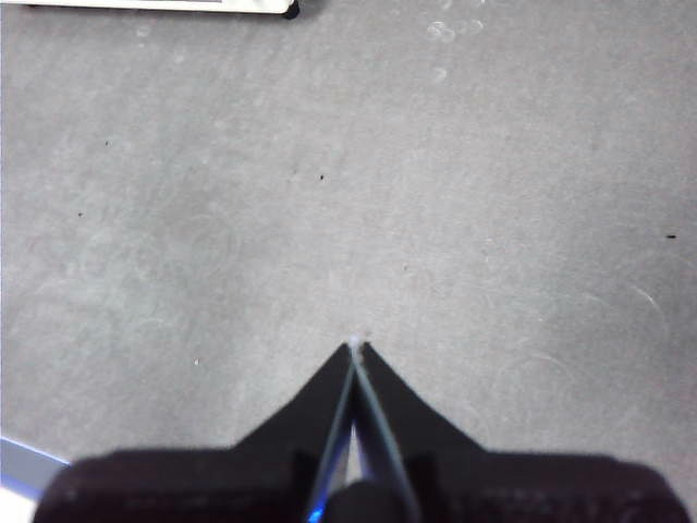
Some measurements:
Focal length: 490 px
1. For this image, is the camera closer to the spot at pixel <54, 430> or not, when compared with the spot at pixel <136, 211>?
Yes.
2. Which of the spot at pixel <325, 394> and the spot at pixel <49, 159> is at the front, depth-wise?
The spot at pixel <325, 394>.
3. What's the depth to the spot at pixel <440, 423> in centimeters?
8.8 cm.
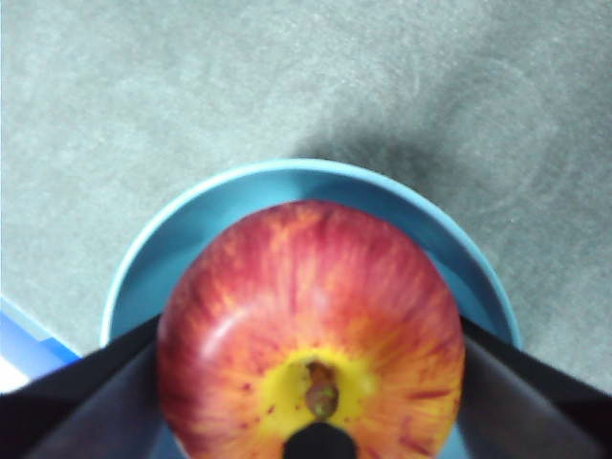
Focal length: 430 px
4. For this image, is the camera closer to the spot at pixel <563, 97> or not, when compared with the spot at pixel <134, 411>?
No.
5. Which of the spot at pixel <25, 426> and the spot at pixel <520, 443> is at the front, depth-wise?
The spot at pixel <25, 426>.
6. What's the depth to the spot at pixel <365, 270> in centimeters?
8.4 cm.
